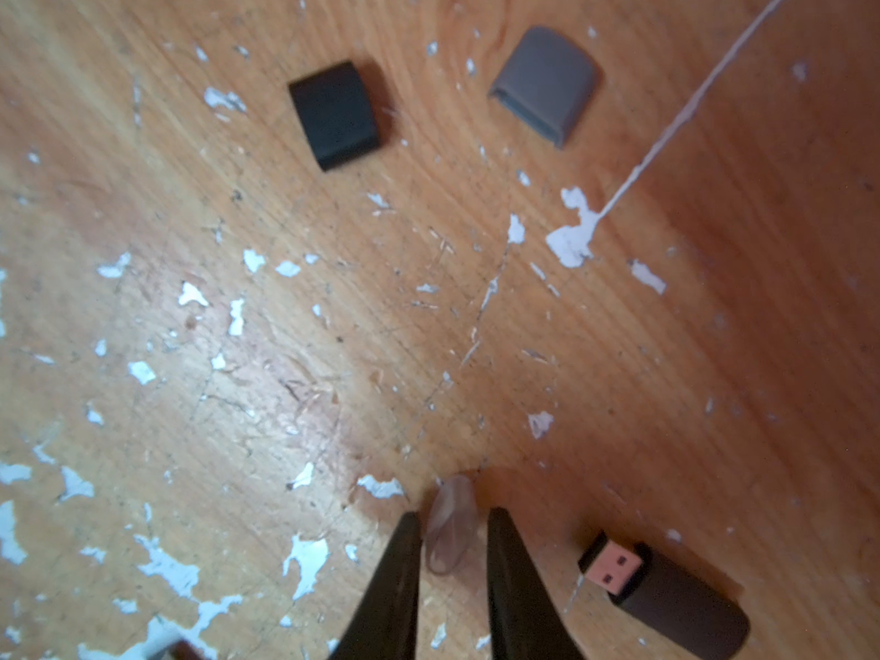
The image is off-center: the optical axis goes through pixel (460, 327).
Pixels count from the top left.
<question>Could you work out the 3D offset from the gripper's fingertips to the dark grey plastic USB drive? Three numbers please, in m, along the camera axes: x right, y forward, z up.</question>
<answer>(0.060, 0.005, -0.021)</answer>
